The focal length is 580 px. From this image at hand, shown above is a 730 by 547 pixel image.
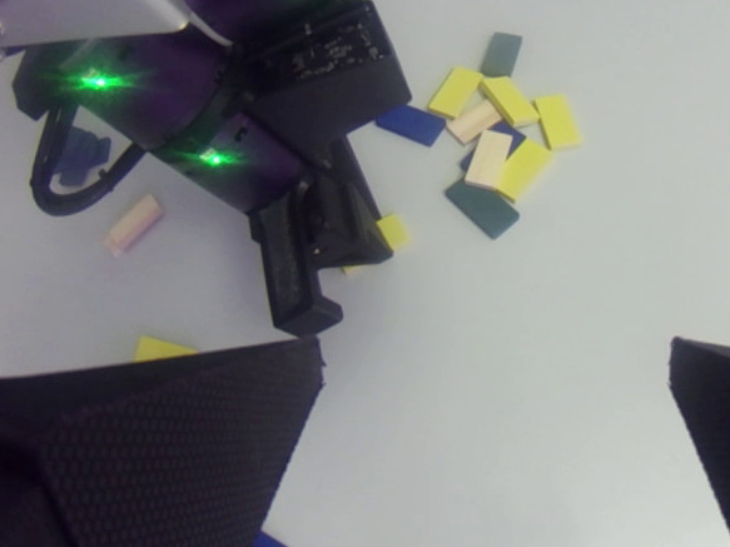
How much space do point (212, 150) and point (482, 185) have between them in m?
0.169

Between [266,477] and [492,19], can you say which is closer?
[266,477]

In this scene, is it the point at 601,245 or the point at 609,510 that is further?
the point at 601,245

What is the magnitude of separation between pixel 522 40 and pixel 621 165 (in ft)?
0.415

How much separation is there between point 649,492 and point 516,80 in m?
0.275

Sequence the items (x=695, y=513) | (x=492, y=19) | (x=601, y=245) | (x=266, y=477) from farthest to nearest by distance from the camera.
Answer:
(x=492, y=19)
(x=601, y=245)
(x=695, y=513)
(x=266, y=477)

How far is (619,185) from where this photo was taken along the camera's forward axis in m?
0.319

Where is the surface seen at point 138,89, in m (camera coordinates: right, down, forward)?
(-0.087, -0.063, 0.193)

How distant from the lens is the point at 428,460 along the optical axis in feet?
0.917

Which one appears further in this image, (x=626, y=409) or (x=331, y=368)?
(x=331, y=368)

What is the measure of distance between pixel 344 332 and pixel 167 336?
0.373ft

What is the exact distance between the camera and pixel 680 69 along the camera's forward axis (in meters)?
0.346

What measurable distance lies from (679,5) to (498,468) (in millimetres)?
376

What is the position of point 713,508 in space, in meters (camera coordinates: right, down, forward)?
(0.167, 0.127, 0.235)

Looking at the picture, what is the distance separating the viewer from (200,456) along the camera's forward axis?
0.258 feet

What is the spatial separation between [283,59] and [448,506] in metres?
0.217

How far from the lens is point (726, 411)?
0.262 feet

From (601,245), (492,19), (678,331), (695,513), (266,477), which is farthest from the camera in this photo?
(492,19)

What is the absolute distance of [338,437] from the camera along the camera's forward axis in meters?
0.293

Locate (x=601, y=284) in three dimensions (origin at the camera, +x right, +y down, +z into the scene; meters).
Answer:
(0.129, 0.008, 0.297)

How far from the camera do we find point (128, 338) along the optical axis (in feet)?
1.122

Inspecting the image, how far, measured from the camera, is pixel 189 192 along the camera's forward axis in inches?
14.89

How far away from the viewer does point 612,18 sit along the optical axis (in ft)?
1.233
